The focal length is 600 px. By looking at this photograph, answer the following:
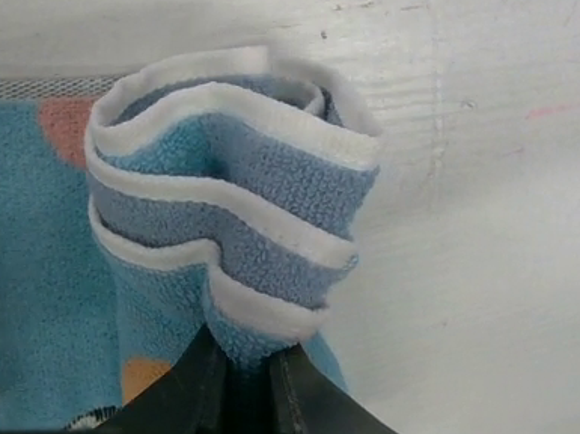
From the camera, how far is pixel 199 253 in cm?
12.6

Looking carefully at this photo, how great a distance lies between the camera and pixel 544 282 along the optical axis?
230 mm

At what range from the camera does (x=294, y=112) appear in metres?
0.125

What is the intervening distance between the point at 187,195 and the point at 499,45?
0.383 feet

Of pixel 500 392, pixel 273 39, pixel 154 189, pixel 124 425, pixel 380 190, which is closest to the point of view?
pixel 124 425

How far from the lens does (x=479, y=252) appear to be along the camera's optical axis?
0.217m

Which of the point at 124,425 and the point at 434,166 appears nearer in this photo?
the point at 124,425

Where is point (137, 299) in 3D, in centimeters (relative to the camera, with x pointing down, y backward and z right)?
(2.0, -14.0, -3.7)

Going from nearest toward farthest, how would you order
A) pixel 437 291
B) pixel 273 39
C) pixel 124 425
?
pixel 124 425, pixel 273 39, pixel 437 291

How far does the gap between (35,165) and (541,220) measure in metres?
0.171

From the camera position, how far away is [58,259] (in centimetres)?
16.9

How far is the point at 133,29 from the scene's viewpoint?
0.162 m

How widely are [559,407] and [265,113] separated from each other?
0.689 ft

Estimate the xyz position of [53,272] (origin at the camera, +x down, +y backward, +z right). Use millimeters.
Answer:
(16, -170, -70)

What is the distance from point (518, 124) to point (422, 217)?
4.3 cm

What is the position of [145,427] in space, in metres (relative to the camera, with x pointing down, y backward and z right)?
(0.029, -0.079, -0.020)

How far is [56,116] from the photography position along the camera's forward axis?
160mm

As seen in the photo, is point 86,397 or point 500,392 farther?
point 500,392

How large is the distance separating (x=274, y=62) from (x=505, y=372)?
159 mm

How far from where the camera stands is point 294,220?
0.402 feet

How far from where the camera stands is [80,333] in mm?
178

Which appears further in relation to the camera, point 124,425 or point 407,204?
point 407,204

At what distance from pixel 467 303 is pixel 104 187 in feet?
0.485
